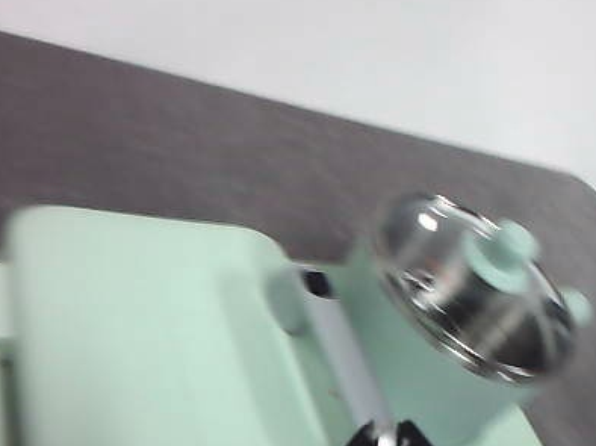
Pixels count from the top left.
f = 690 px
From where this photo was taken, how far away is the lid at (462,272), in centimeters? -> About 42.9 cm.
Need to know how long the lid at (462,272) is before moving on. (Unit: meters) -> About 0.149 m.
